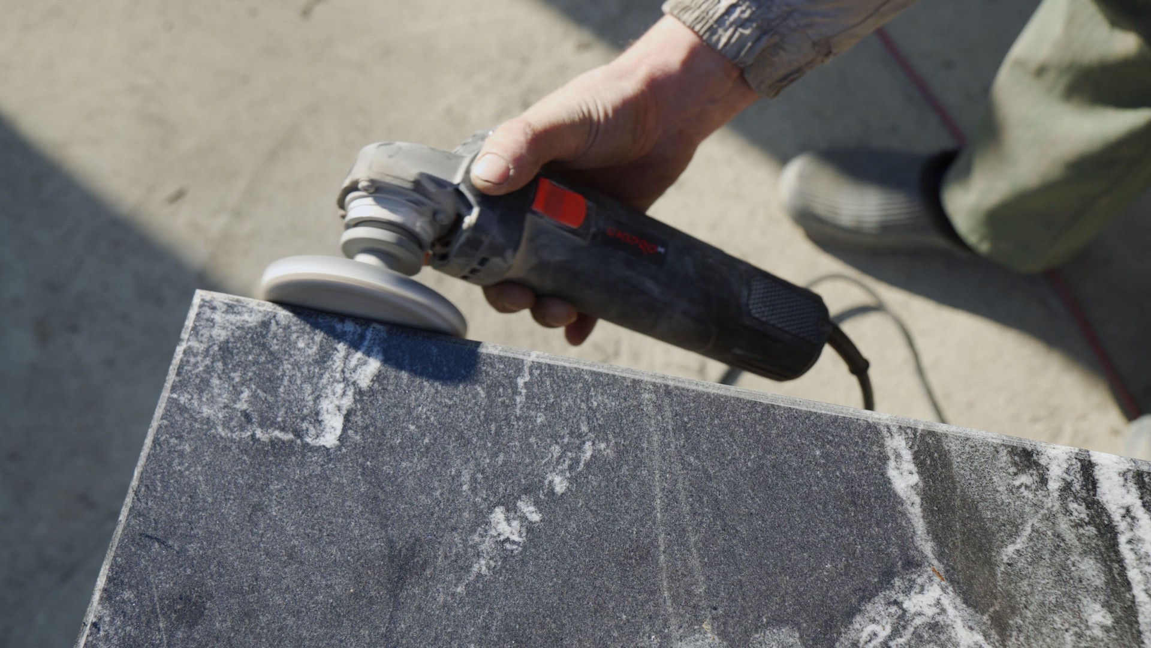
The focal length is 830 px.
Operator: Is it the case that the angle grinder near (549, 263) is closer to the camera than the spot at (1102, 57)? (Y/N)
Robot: Y.
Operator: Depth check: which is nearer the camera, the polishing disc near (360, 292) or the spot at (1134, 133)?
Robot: The polishing disc near (360, 292).
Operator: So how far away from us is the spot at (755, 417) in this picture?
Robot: Around 436 millimetres.
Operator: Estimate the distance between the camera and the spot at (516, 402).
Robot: Around 432 millimetres.
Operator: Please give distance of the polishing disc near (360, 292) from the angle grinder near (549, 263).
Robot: Around 145 millimetres.
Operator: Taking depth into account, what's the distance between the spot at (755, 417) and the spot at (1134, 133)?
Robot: Around 479 millimetres.
